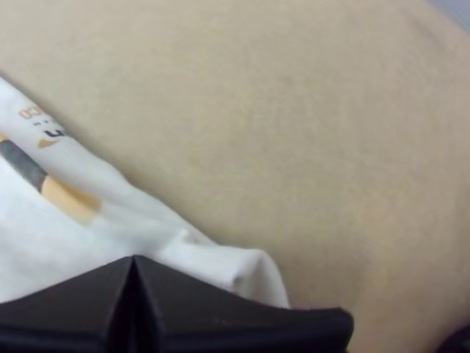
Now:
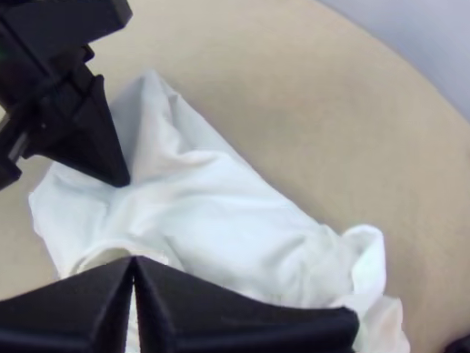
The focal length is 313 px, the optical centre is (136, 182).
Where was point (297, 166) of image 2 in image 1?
[93, 86]
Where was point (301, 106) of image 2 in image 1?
[106, 12]
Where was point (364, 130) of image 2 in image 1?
[208, 12]
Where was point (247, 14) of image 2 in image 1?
out of view
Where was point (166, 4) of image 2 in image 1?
out of view
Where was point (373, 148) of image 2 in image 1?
[226, 31]
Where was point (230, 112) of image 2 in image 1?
[18, 49]
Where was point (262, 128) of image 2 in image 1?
[50, 54]
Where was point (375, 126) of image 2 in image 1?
[229, 3]
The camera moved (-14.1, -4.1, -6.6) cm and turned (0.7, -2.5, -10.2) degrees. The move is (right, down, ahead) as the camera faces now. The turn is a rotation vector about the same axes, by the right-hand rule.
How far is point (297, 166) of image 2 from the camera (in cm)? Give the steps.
Match in image 1: (93, 86)
Lens distortion: too large to triangulate
Depth ≈ 23.5 cm
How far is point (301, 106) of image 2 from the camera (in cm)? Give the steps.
Match in image 1: (106, 12)
Lens distortion: too large to triangulate
Depth ≈ 24.9 cm
